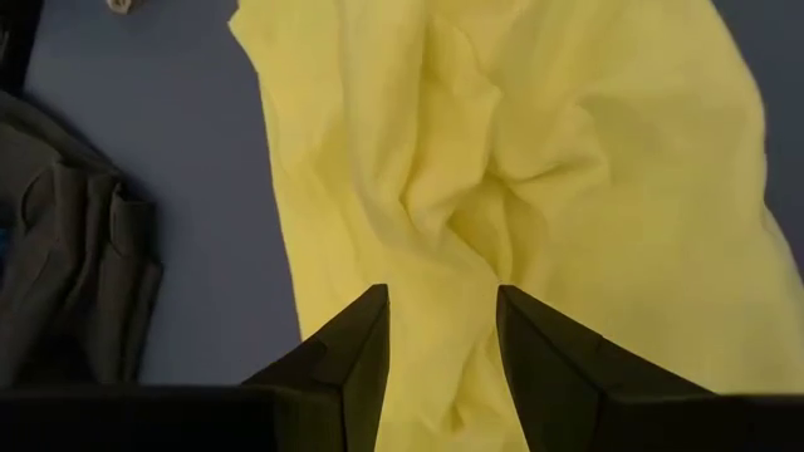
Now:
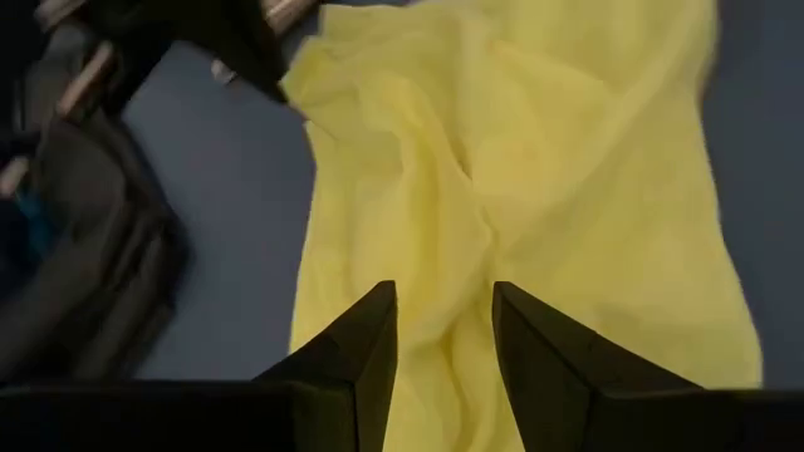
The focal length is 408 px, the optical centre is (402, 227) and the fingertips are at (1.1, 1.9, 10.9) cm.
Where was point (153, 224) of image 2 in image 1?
[109, 185]
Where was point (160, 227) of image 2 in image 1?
[115, 187]
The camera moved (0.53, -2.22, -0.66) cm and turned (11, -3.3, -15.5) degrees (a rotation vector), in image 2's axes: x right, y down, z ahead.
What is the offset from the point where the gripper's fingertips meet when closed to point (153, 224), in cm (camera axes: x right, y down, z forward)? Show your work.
Same point in image 1: (109, 185)
Lens distortion: small
With the camera's turn undone = (109, 185) rotated by (-11, 3.3, 15.5) degrees = (158, 193)
Disparity in y = 193 - 224 = -31 px
Pixels from centre = 193 - 227 = -34 px
Depth = (focal length * move down - pixels from centre * move ahead) / disparity = (408 * (-2.22) - (-34) * (-0.66)) / (-31) = (-905.76 - 22.44) / (-31) = -928.2 / (-31) = 29.9 cm
Right of the camera ~ -18.4 cm
Down from the camera ~ -0.3 cm
Offset = (right, down, depth) - fingertips = (-18.4, -0.3, 29.9) - (1.1, 1.9, 10.9) = (-19.5, -2.2, 19.0) cm
Between the fingers? no
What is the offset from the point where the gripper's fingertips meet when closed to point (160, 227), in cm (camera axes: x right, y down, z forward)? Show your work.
Same point in image 1: (115, 187)
Lens distortion: small
With the camera's turn undone = (115, 187) rotated by (-11, 3.3, 15.5) degrees = (163, 196)
Disparity in y = 196 - 227 = -31 px
Pixels from centre = 196 - 227 = -31 px
Depth = (focal length * move down - pixels from centre * move ahead) / disparity = (408 * (-2.22) - (-31) * (-0.66)) / (-31) = (-905.76 - 20.46) / (-31) = -926.22 / (-31) = 29.9 cm
Right of the camera ~ -18.0 cm
Down from the camera ~ 0.0 cm
Offset = (right, down, depth) - fingertips = (-18.0, 0.0, 29.9) - (1.1, 1.9, 10.9) = (-19.1, -1.9, 19.0) cm
Between the fingers? no
